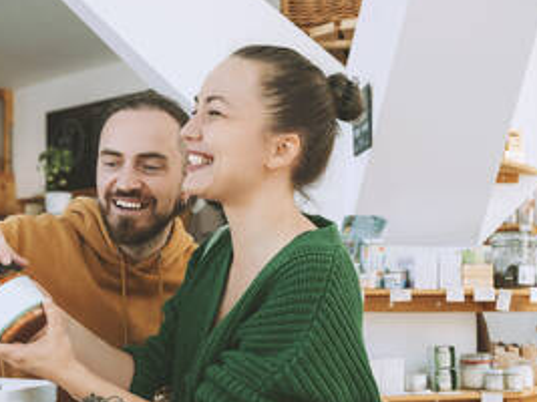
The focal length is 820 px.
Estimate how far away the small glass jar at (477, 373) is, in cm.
339.5
